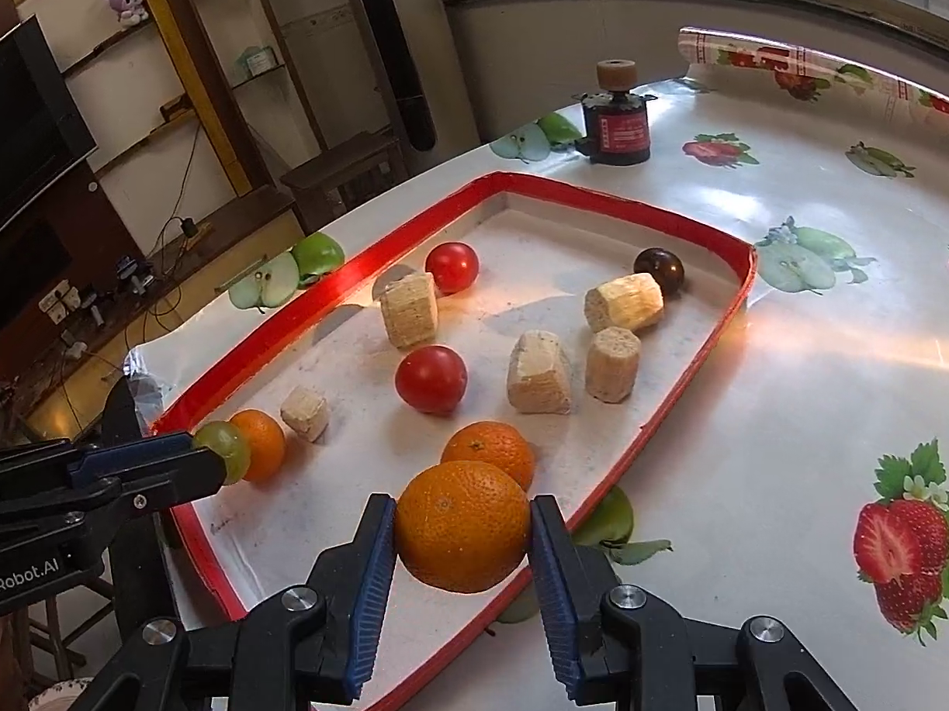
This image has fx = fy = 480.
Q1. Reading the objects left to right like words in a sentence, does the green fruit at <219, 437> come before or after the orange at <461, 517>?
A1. before

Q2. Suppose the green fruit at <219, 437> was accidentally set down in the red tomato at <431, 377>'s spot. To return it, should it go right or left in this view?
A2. left

